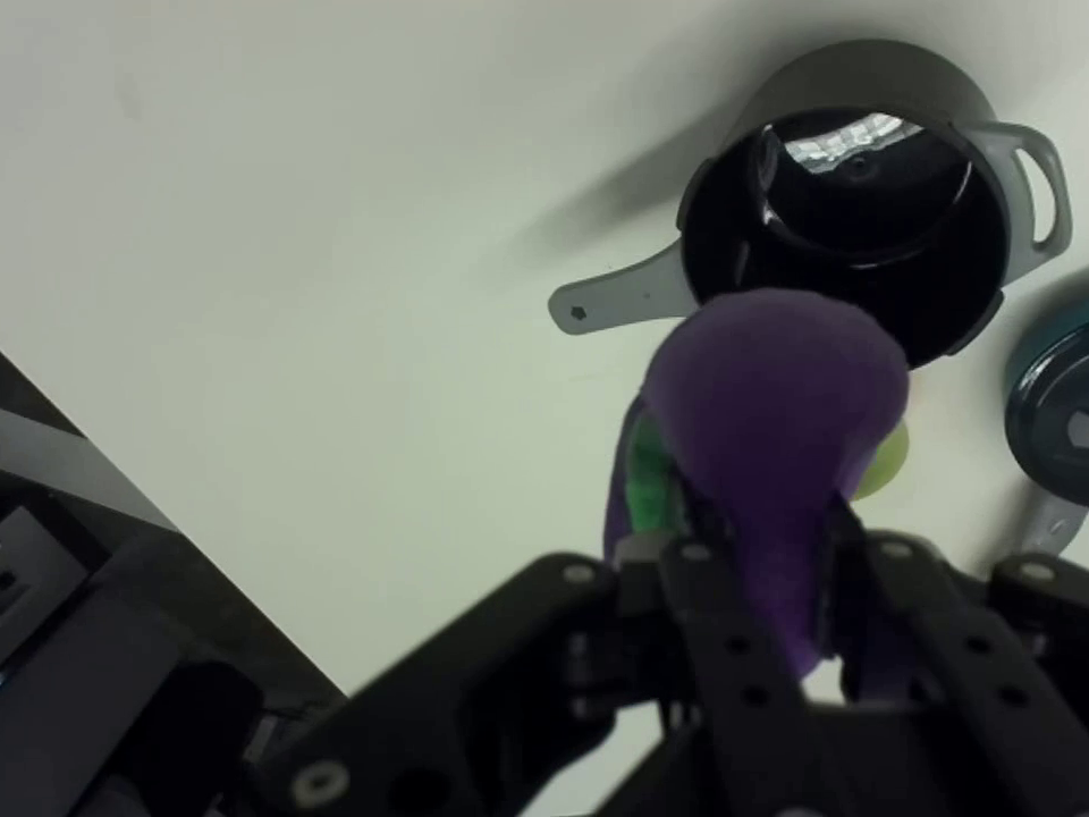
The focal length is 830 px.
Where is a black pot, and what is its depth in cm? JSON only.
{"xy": [855, 202], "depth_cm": 35.1}
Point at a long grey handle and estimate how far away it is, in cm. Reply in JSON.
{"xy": [639, 293], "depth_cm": 34.6}
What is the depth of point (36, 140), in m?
0.47
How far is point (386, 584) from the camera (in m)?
0.63
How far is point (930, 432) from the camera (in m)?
0.43
